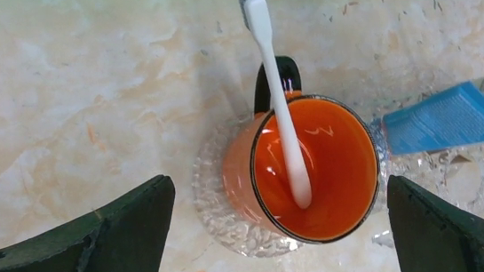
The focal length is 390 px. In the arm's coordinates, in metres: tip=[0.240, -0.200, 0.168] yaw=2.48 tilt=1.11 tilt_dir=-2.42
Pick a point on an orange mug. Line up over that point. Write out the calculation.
Orange mug: pixel (337, 144)
Spot straight below the gripper: (209, 201)
Error right in the picture ≈ 0.077 m
Error up in the picture ≈ 0.038 m
Picture right, in the arm's axes = (cos(yaw), sin(yaw)) = (cos(2.48), sin(2.48)) = (-0.789, 0.614)
Picture up, in the arm's axes = (-sin(yaw), cos(yaw)) = (-0.614, -0.789)
Move = error right × picture right + error up × picture up = 0.077 × (-0.789, 0.614) + 0.038 × (-0.614, -0.789) = (-0.084, 0.017) m
New position = tip + move = (0.240, -0.200) + (-0.084, 0.017) = (0.156, -0.183) m
Length of the move = √((-0.084)² + 0.017²) = 0.086 m
Lined up before moving (within 0.02 m)? 0.086 ≥ 0.02, so no
